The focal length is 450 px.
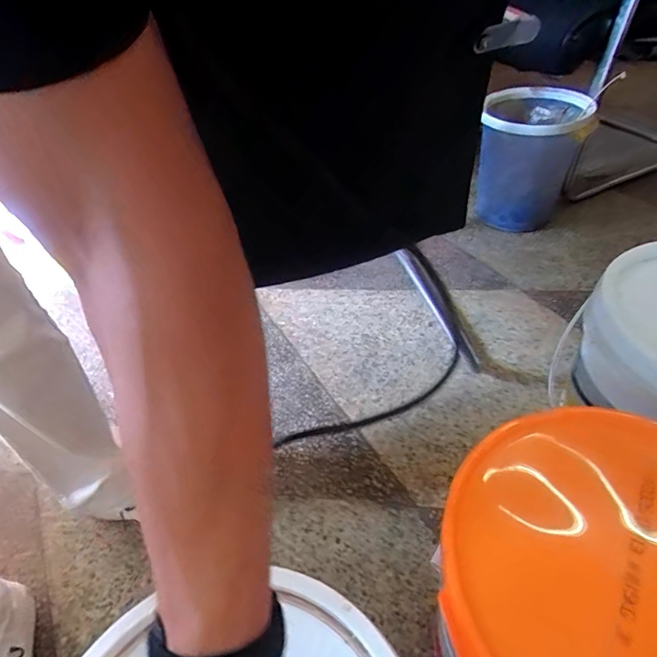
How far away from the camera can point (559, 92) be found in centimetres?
109.9

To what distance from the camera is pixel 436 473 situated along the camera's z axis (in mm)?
752

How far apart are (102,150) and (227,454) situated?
0.376 feet

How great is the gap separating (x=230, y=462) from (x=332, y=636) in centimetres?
26.1

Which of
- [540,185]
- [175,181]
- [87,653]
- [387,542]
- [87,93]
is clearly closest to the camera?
[87,93]

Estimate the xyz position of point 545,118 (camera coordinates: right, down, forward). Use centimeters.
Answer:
(52.8, -51.1, 110.0)

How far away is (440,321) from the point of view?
967mm

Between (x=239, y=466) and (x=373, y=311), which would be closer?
(x=239, y=466)

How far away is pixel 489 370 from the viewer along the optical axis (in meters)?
0.88

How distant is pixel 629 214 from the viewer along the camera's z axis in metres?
1.18

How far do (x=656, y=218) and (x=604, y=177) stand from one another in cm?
19.3

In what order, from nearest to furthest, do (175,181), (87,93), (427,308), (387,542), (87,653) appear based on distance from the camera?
1. (87,93)
2. (175,181)
3. (87,653)
4. (387,542)
5. (427,308)

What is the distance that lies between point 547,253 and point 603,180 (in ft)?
1.21

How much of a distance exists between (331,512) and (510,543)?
0.32 metres

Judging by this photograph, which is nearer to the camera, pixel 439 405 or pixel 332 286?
pixel 439 405

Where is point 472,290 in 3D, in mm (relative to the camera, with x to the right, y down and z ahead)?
(332, -88, 1038)

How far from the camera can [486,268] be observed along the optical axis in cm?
107.2

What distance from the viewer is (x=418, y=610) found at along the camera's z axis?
0.62 metres

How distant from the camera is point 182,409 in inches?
6.72

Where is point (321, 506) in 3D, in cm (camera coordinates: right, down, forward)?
(-1.1, 29.1, 73.8)

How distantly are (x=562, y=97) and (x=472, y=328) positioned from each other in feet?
2.07

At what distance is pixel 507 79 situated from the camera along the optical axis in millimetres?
1229
